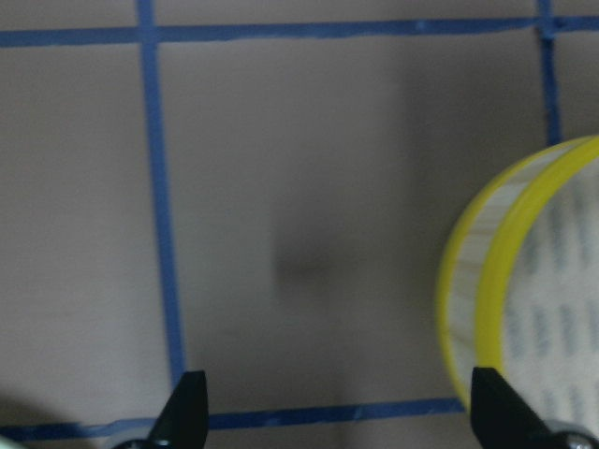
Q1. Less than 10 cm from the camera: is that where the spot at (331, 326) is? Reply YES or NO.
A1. NO

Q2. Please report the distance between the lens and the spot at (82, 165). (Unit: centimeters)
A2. The camera is 26.5 cm from the spot at (82, 165).

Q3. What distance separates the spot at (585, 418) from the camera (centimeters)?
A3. The camera is 24.0 cm from the spot at (585, 418).

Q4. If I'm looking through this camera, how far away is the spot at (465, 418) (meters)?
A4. The spot at (465, 418) sits about 0.293 m away.

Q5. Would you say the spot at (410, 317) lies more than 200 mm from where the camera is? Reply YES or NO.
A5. YES

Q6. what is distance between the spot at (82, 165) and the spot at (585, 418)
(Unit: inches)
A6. ~12.8 in

